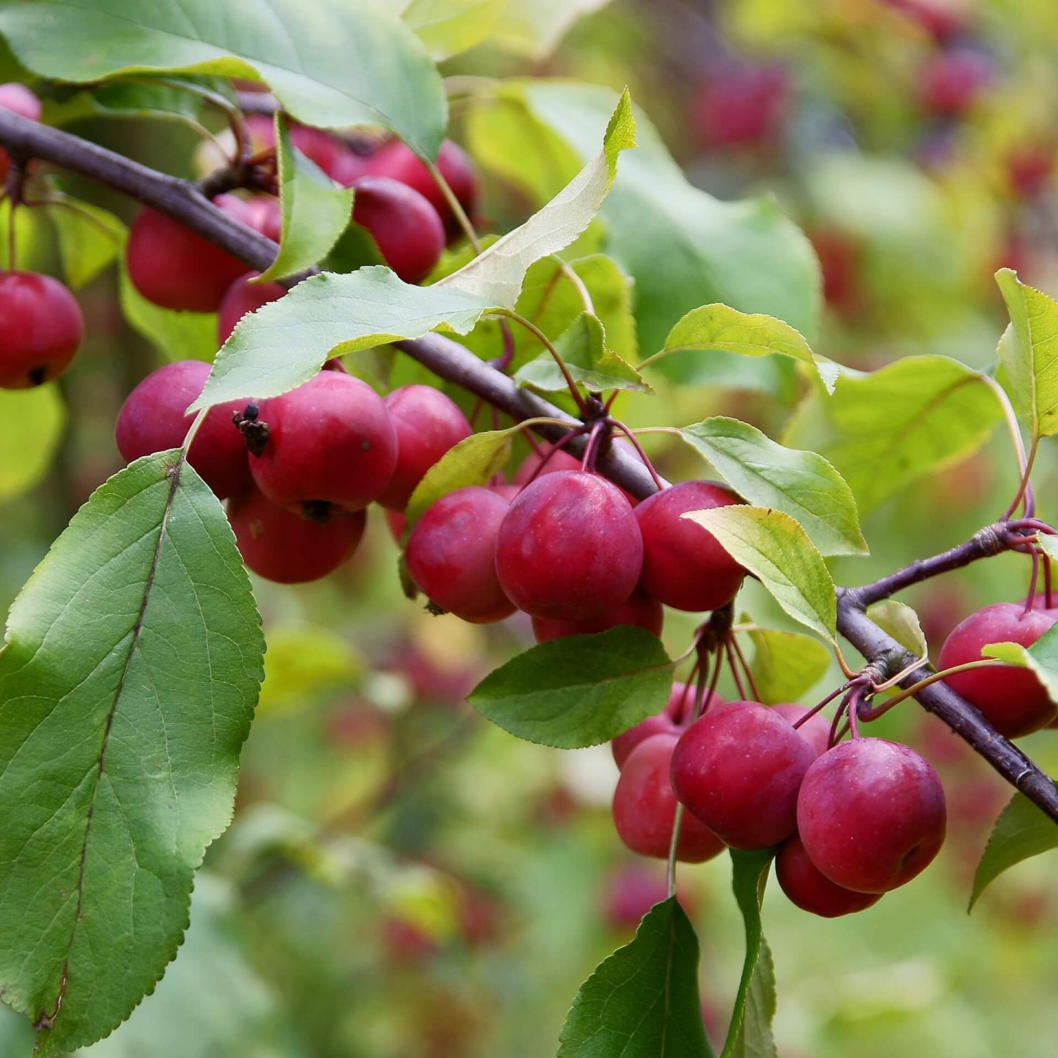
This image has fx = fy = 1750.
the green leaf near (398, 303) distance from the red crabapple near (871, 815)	10.4 centimetres
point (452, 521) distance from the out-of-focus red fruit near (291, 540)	3.1 centimetres
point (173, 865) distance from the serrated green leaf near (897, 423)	18.4 centimetres
